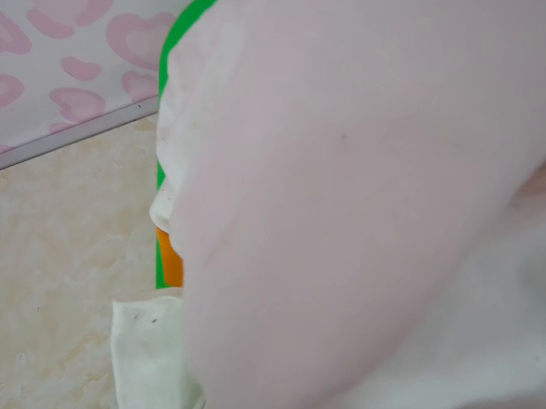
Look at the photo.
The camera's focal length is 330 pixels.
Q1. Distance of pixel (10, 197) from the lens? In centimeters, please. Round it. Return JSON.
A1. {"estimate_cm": 37}

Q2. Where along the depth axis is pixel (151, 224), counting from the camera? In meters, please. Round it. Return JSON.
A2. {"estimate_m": 0.33}

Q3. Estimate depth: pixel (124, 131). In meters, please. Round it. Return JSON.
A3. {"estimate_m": 0.37}

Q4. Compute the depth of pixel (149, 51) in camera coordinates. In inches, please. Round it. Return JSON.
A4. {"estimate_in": 13}

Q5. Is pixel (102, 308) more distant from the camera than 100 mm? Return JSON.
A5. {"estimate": true}

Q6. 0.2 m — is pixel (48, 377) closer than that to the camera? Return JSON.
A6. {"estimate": false}

